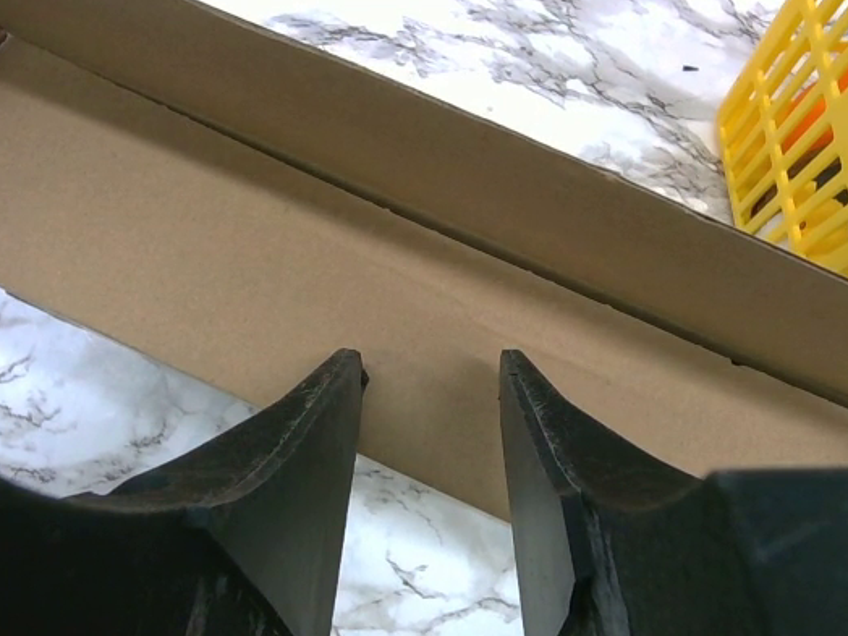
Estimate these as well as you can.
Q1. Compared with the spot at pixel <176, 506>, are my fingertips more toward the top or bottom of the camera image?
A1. The fingertips are closer to the top edge than the spot at pixel <176, 506>.

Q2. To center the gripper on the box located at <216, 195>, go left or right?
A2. The lateral correction needed for the box located at <216, 195> is to the left.

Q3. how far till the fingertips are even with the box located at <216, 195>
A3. The fingertips would draw level with the box located at <216, 195> after a forward move of 0.039 metres.

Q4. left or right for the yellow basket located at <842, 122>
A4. The yellow basket is positioned to the gripper's right.

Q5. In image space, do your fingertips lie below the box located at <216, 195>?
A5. Yes.

